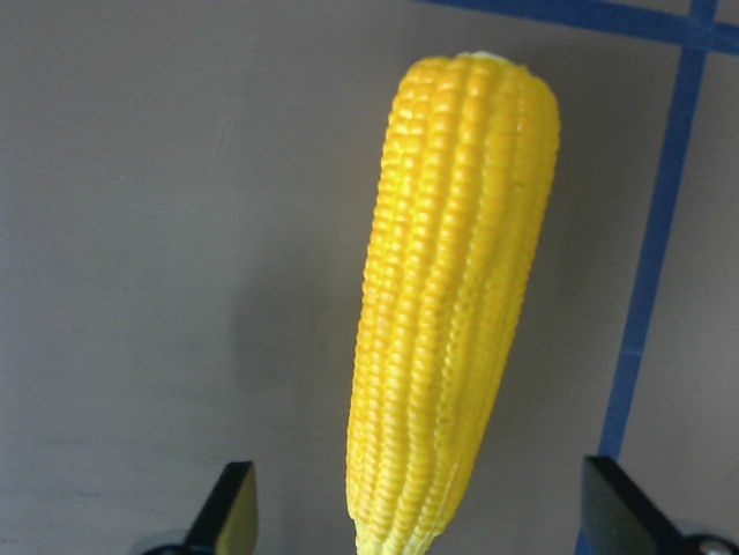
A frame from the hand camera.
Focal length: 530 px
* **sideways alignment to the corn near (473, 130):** Right 14 millimeters
